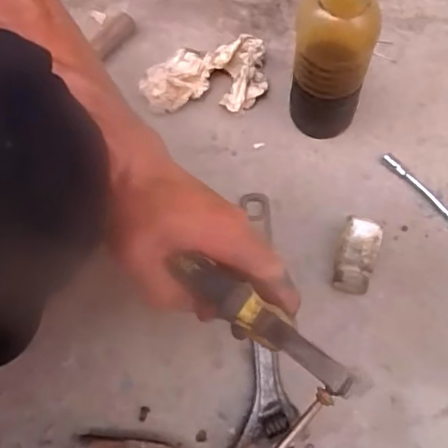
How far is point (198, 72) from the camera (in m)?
0.600
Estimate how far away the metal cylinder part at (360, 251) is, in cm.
53.9
